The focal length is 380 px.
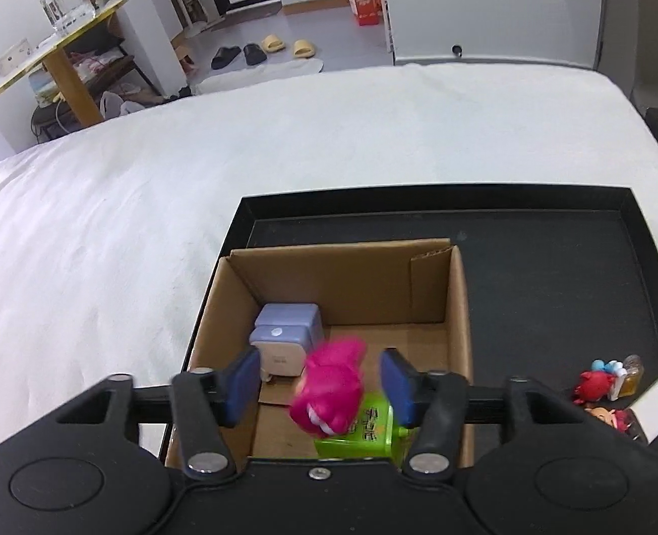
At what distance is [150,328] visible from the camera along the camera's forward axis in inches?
13.67

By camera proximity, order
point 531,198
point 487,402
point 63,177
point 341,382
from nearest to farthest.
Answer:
point 487,402 < point 341,382 < point 531,198 < point 63,177

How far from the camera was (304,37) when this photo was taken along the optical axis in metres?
1.91

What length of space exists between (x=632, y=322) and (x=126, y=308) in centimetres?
50.2

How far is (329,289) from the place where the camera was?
0.850 feet

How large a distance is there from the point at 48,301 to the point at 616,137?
0.81 m

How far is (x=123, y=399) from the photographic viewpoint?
0.07 meters

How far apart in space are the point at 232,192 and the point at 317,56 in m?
1.59

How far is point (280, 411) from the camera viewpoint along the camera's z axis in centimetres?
26.7

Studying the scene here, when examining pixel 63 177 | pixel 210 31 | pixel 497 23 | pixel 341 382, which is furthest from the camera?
pixel 210 31

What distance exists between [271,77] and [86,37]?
0.90m

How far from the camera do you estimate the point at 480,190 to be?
32.9 centimetres

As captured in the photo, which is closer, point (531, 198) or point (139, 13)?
point (531, 198)

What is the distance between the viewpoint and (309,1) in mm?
2217

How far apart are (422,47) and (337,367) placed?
1.59 metres

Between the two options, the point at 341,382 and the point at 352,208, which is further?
the point at 352,208

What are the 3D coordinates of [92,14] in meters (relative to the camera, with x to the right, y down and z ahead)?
(-0.589, -0.635, 0.642)

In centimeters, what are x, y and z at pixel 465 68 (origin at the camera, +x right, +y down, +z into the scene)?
(22.4, -32.3, 52.6)

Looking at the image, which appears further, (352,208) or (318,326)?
(352,208)

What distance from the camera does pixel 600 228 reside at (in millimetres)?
302

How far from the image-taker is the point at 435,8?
1215 mm

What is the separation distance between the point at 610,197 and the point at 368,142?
297 millimetres

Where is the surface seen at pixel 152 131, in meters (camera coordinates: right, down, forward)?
(-0.334, -0.257, 0.624)
